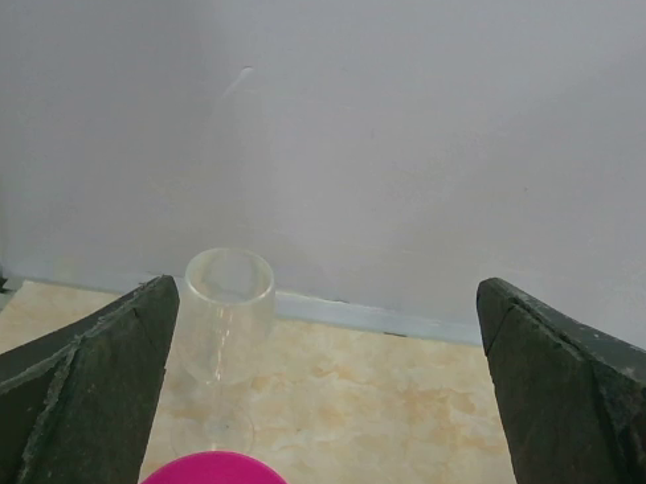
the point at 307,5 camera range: 16.4 in
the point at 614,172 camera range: 19.6 in
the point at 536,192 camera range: 20.1 in
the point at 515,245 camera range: 21.6 in
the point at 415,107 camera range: 18.3 in
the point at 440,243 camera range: 21.7 in
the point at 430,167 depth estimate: 19.7 in
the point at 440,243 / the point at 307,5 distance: 10.8 in
